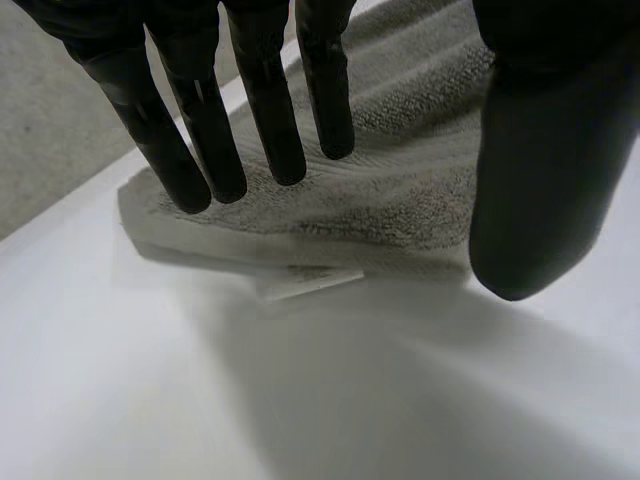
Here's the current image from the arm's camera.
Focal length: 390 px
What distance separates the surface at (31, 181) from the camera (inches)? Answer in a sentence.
From where the picture was taken, the surface at (31, 181) is about 22.0 inches away.

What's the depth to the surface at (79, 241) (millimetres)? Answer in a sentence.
The surface at (79, 241) sits 368 millimetres from the camera.

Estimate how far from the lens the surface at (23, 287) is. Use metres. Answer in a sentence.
The surface at (23, 287) sits 0.343 metres from the camera.

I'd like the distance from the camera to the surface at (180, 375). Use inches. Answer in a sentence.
Measured from the camera, the surface at (180, 375) is 6.5 inches away.

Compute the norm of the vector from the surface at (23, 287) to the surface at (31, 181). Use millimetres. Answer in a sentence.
Going straight from the surface at (23, 287) to the surface at (31, 181) covers 296 millimetres.

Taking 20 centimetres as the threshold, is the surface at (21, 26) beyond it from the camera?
yes

